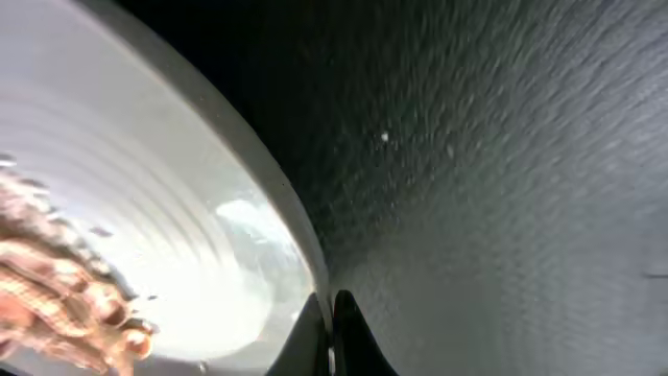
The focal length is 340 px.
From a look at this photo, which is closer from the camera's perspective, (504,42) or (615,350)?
(504,42)

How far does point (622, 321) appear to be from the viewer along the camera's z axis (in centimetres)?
11.8

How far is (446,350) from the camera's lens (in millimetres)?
141

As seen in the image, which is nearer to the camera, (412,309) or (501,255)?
(501,255)

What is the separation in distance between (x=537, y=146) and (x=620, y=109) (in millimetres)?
18

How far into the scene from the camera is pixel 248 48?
0.253 feet

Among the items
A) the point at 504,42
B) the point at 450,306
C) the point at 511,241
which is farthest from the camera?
the point at 450,306

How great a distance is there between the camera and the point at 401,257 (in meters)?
0.112

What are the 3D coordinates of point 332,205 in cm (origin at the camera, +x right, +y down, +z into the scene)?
(-0.1, 0.5, 10.2)

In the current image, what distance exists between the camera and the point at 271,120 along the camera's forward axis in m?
0.087

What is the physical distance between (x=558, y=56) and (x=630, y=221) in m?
0.056

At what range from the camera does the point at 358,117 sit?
3.32 inches

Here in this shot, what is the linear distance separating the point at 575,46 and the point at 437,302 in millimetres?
90

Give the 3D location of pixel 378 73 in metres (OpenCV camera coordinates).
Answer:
(0.010, -0.026, 0.077)

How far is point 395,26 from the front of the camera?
7.1 cm

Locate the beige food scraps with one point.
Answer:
(63, 292)

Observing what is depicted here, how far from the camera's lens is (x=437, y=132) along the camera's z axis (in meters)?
0.084

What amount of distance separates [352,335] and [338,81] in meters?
0.056
